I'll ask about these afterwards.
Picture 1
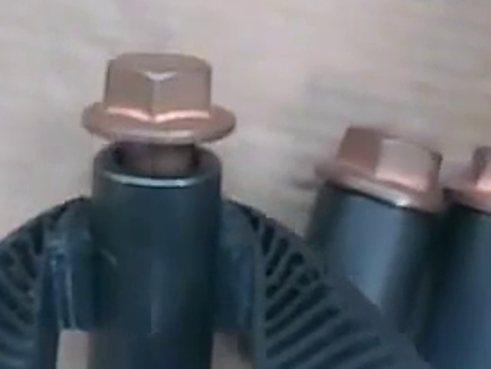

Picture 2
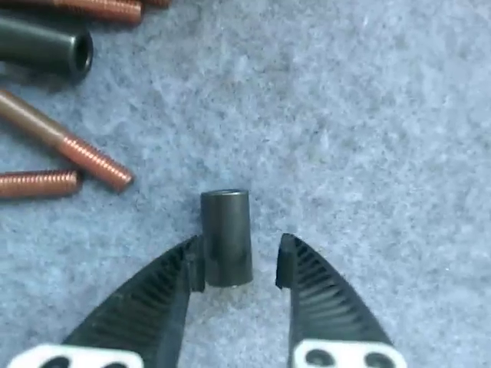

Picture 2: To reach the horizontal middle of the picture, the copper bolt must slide right.
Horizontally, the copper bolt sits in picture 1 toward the right.
